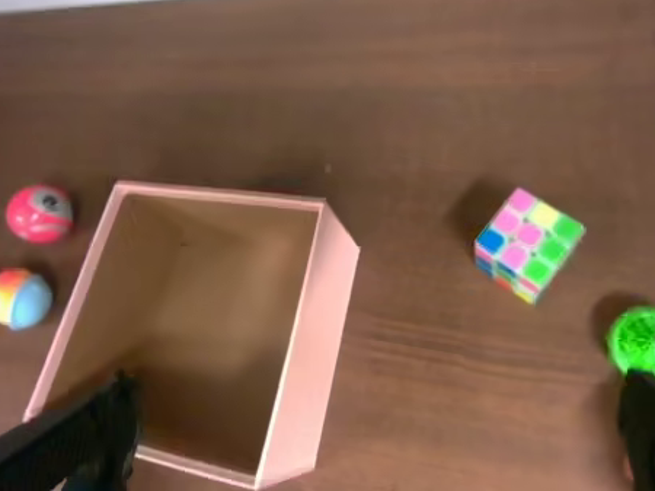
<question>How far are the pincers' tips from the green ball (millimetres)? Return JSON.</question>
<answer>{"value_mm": 307}</answer>
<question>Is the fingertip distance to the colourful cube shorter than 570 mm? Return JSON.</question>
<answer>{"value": true}</answer>
